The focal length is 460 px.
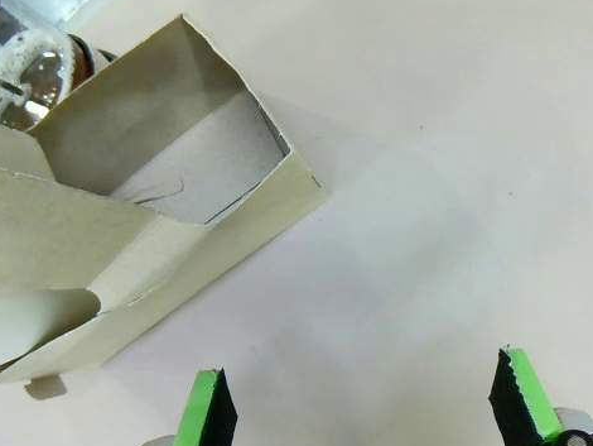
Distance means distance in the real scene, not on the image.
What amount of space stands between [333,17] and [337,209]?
0.118 metres

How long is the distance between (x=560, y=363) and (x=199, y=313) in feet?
0.657

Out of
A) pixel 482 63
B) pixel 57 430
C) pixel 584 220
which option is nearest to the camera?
pixel 584 220

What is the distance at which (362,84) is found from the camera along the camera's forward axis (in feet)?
0.813

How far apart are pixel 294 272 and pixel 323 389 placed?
6.5cm

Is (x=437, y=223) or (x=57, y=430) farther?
(x=57, y=430)

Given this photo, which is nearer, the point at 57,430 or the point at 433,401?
the point at 433,401

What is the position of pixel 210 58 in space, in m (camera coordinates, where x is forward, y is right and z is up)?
(0.216, -0.044, 0.082)

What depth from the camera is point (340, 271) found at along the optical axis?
0.238 meters

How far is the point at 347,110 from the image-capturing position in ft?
0.813

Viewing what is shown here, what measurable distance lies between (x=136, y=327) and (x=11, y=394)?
149 millimetres

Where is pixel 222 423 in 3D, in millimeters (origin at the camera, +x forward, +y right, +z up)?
(120, -22, -56)

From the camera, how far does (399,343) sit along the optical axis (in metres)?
0.226

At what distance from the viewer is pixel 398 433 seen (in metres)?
0.219

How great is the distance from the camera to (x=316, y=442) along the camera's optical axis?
0.228 metres

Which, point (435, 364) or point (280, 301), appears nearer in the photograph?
point (435, 364)

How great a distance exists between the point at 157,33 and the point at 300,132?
0.100m

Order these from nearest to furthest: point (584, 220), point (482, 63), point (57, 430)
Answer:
point (584, 220) < point (482, 63) < point (57, 430)

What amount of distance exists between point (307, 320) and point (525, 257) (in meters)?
0.120

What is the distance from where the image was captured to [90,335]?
7.95 inches

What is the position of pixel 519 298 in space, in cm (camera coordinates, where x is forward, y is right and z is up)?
(21.4, 11.4, -3.8)

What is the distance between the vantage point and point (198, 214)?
26.0cm

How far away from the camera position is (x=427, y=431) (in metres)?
0.216
